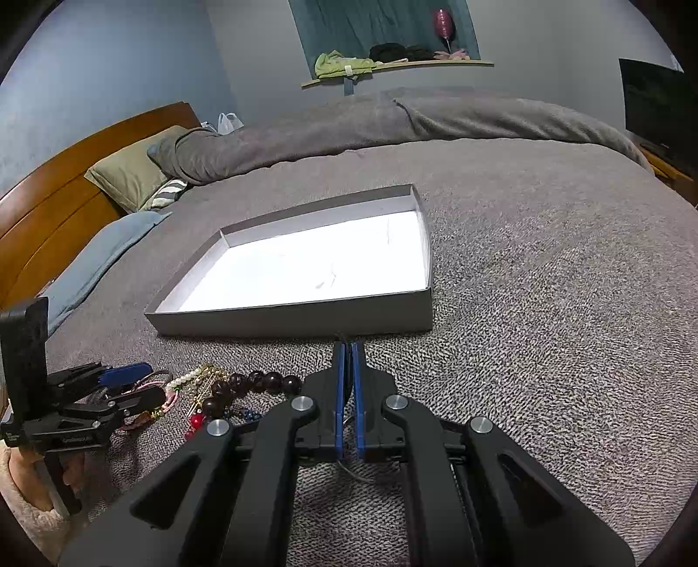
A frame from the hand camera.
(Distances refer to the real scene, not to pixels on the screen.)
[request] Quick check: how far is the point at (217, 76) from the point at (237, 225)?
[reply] 233.3 cm.
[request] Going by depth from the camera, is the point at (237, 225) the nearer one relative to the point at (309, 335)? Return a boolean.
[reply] False
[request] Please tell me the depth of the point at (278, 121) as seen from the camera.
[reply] 104.9 cm.
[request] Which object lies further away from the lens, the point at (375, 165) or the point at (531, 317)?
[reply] The point at (375, 165).
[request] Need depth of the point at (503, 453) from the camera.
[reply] 5.2 cm.
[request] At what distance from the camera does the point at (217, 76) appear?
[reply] 159.7 cm.
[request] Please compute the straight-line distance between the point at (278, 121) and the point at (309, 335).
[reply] 120.5 cm.
